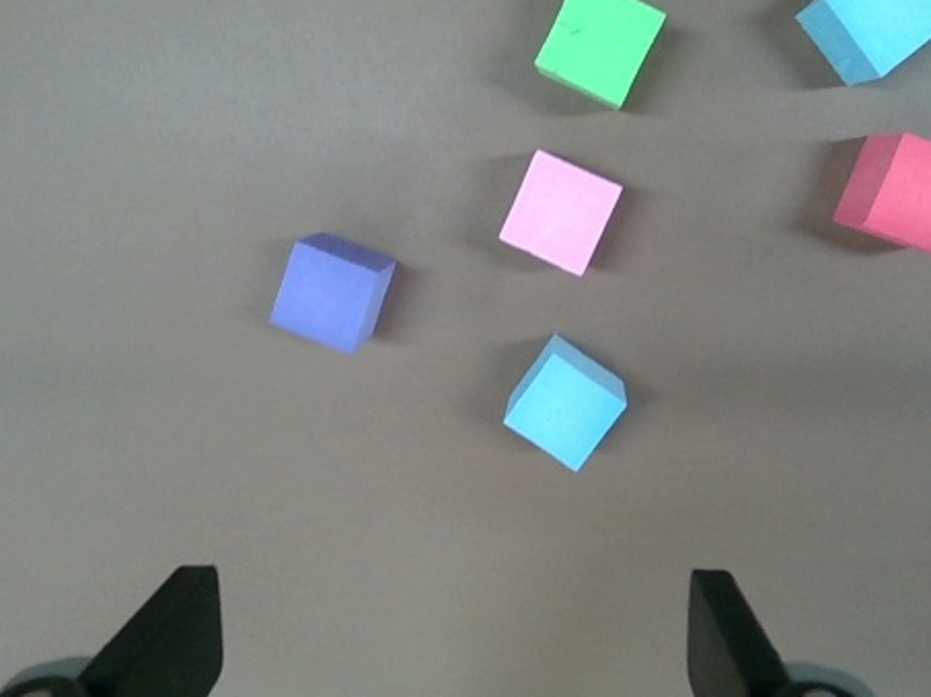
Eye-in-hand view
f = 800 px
Operator: What up/down adjustment of the end effector, in its own frame, centers it on the pink cube at (915, 188)? I need it in metres. Return JSON. Count down as positive.
Robot: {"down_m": -0.111}
Operator: How far away along the pointing direction is the pink cube at (915, 188) from the gripper fingertips? I need it in metres. Return JSON.
Robot: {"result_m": 0.335}
Operator: How far sideways, vertically and forward or back is the green cube at (605, 29) from the tool tip? I need it in metres. Return JSON. Positive means right and down and forward.
Robot: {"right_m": 0.071, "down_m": -0.206, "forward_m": 0.337}
Operator: Relative to my fingertips, how far to the side is the pink cube at (915, 188)? I need it in metres. Return JSON. Use signs: + is right.
Robot: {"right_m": 0.263}
